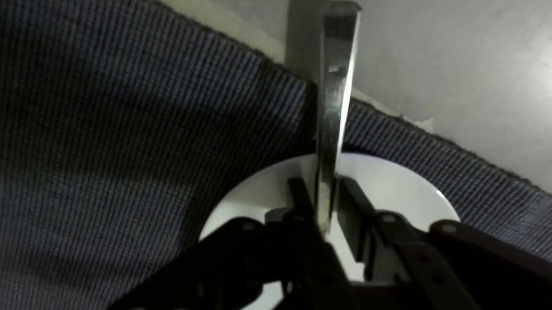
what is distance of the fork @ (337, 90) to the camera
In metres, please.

0.145

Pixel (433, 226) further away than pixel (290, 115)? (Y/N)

N

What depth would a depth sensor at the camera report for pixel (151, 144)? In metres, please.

0.171

